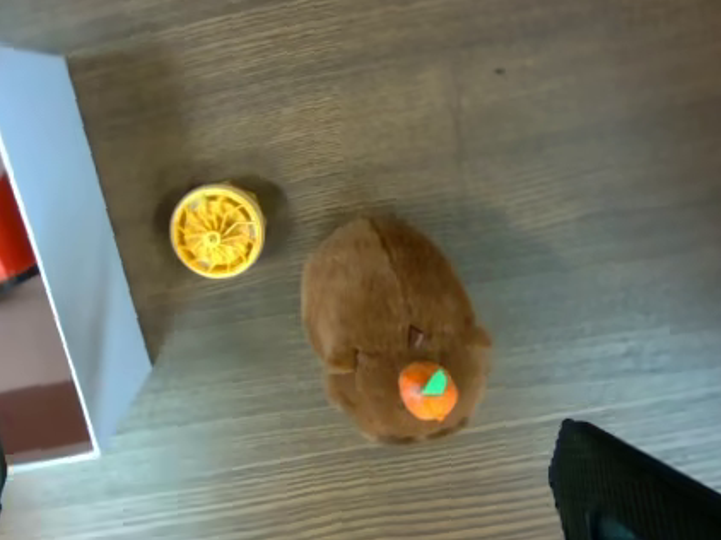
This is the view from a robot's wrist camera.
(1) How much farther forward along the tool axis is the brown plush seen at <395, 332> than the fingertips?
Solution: 4.7 inches
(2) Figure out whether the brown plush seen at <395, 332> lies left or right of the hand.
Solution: Right
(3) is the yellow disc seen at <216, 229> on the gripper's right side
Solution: No
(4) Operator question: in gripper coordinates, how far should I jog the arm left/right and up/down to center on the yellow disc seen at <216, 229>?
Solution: 1.5 inches to the left, then 1.9 inches down
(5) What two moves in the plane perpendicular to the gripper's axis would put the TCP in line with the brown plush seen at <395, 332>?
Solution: 1.8 inches to the right, then 2.3 inches down
